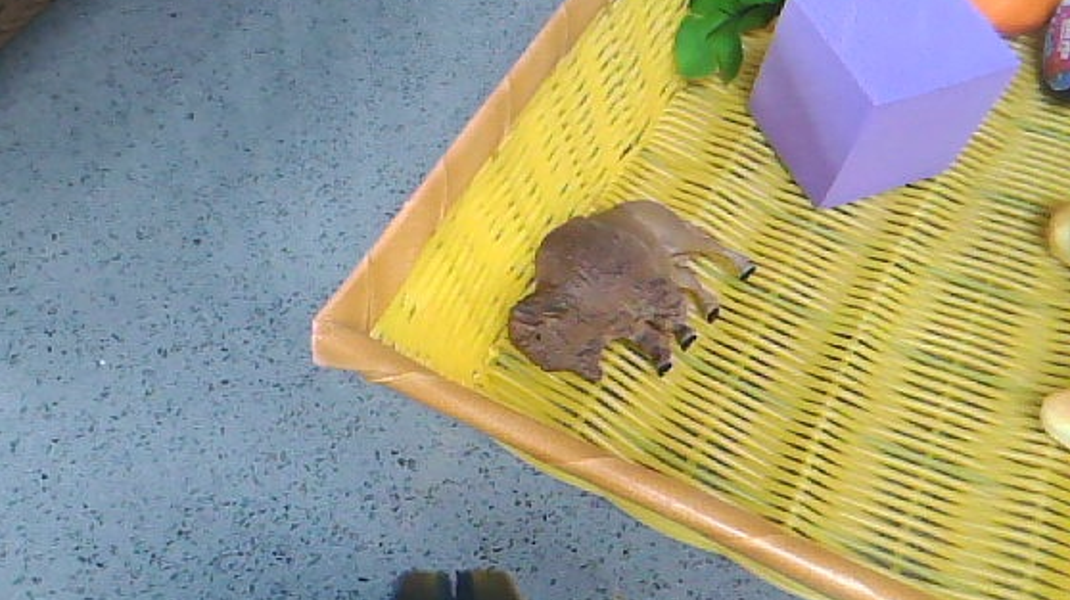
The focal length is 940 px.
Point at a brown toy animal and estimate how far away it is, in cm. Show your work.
Location: (614, 269)
Edges: (545, 237), (687, 345)
Size in pixels = √((687 - 545)² + (345 - 237)²) = 178 px
True size ≈ 6.0 cm
Distance = focal length · true size / size in pixels = 940 · 6.0 / 178 = 31.7 cm
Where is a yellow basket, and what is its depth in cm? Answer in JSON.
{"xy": [844, 439], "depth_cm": 31.5}
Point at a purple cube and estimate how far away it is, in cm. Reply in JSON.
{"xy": [886, 68], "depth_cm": 33.1}
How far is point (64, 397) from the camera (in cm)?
32.9
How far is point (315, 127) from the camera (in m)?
0.394
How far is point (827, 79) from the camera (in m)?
0.342
